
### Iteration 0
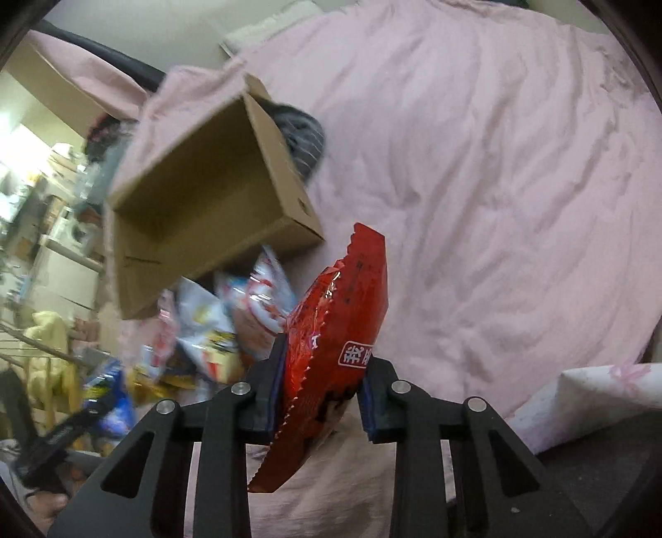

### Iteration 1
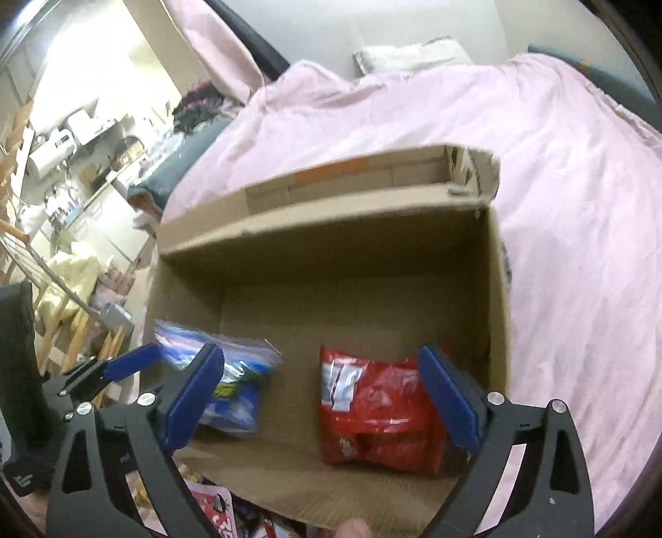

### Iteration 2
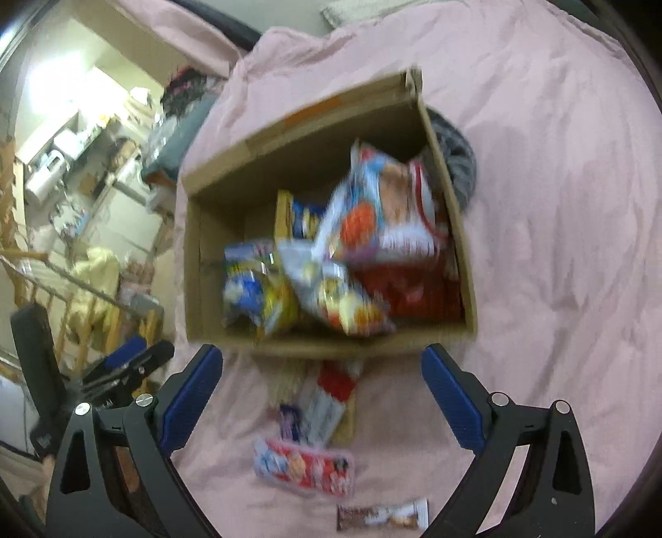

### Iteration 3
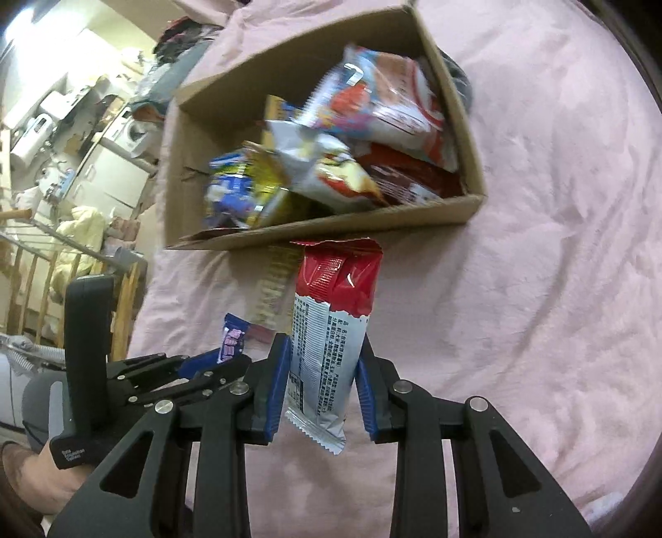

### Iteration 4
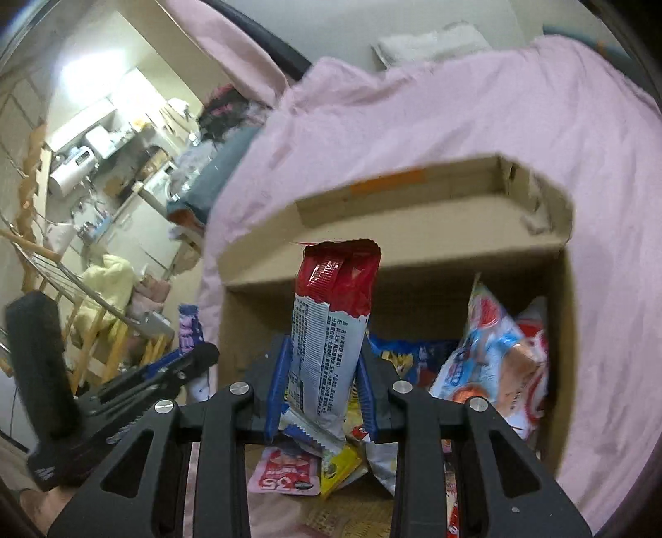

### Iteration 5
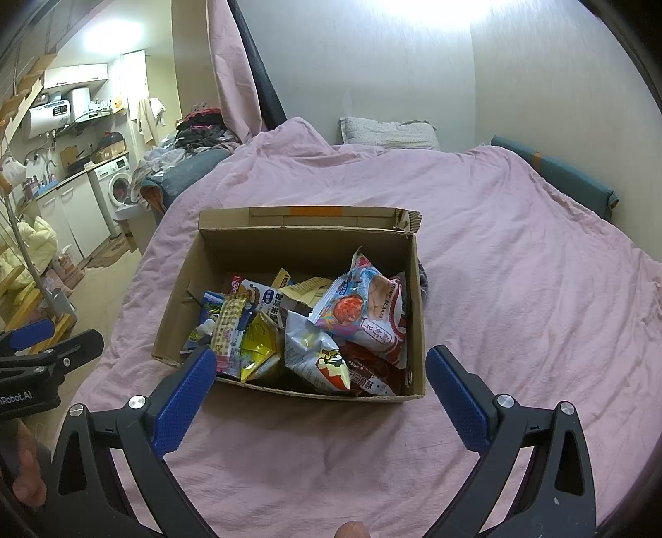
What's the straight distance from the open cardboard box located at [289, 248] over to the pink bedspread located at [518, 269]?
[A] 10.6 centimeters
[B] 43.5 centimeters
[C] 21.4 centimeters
[B]
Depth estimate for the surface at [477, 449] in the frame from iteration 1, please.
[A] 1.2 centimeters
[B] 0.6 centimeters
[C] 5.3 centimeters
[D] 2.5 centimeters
[C]
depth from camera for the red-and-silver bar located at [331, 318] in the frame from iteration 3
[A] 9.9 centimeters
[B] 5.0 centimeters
[A]
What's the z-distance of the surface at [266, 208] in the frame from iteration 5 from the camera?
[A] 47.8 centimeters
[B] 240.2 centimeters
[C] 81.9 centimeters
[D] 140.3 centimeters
[A]
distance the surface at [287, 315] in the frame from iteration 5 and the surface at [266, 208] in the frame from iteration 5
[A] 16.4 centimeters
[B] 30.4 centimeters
[B]
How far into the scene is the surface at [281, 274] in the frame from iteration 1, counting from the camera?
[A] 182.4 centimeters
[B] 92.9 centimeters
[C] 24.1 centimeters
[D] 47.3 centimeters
[C]
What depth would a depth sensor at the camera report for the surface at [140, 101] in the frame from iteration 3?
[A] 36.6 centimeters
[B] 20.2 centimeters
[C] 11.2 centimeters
[A]
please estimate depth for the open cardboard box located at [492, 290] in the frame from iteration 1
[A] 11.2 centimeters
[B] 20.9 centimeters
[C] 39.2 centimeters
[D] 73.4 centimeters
[A]
